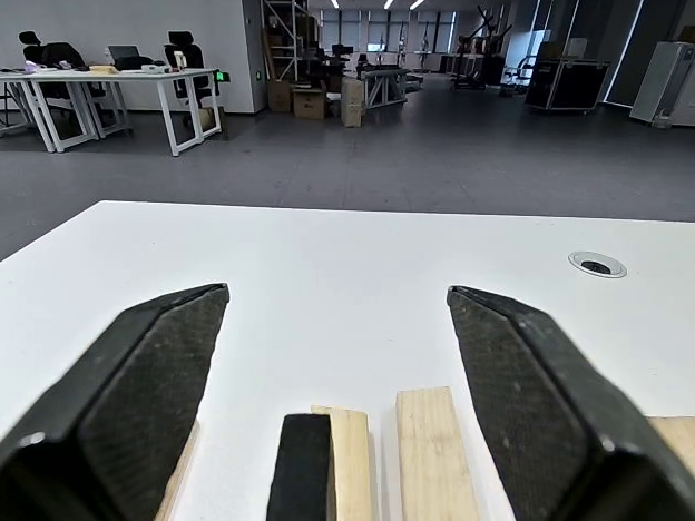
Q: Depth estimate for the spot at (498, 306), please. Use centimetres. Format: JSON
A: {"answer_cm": 7.4}
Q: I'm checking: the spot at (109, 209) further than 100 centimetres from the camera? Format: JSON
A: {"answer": false}
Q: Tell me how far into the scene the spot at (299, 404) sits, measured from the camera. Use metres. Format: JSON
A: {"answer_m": 0.238}
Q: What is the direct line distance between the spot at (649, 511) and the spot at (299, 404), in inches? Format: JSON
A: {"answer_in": 8.6}
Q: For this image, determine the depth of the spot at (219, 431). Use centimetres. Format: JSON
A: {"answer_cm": 22.0}
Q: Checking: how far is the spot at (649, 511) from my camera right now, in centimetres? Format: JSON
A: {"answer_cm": 4.6}
